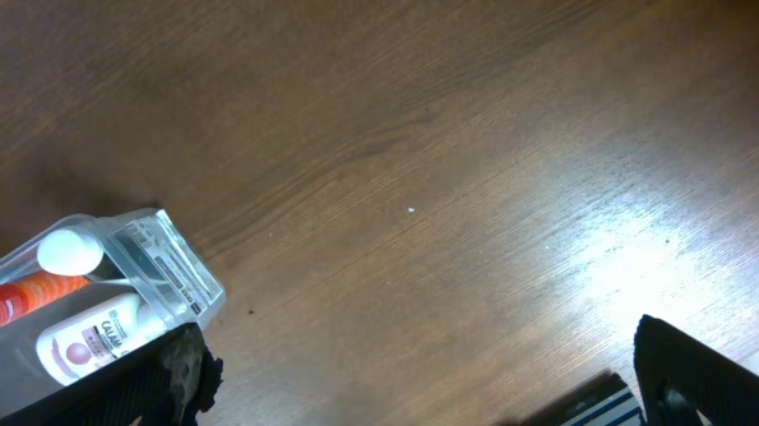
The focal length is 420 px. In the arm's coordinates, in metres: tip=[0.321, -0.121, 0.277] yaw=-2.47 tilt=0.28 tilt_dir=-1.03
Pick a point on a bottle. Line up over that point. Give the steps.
Bottle: pixel (97, 336)
Spot straight below the gripper: (394, 185)
Gap right in the picture ≈ -0.259 m
Gap up in the picture ≈ -0.130 m
Picture right, in the arm's axes = (cos(yaw), sin(yaw)) = (cos(-2.47), sin(-2.47)) = (-0.783, -0.622)
Picture up, in the arm's axes = (-sin(yaw), cos(yaw)) = (0.622, -0.783)
Move = gap right · picture right + gap up · picture up = -0.259 · (-0.783, -0.622) + (-0.130) · (0.622, -0.783) = (0.122, 0.263) m
New position = tip + move = (0.321, -0.121) + (0.122, 0.263) = (0.443, 0.142) m
Length of the move = √(0.122² + 0.263²) = 0.290 m
Already lined up (within 0.02 m)? 0.290 ≥ 0.02, so no
